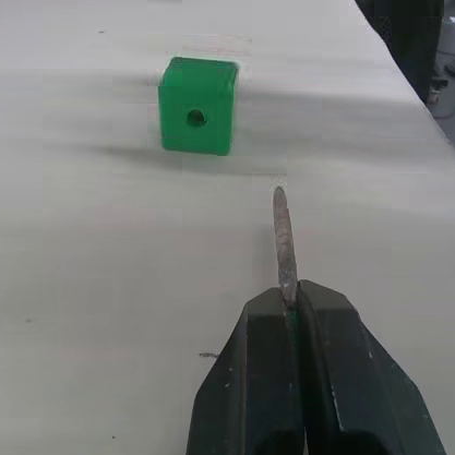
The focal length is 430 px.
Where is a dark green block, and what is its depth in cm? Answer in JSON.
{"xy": [198, 86], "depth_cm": 16.0}
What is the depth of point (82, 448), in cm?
8.5
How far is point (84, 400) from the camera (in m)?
0.09
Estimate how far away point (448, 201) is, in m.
0.17
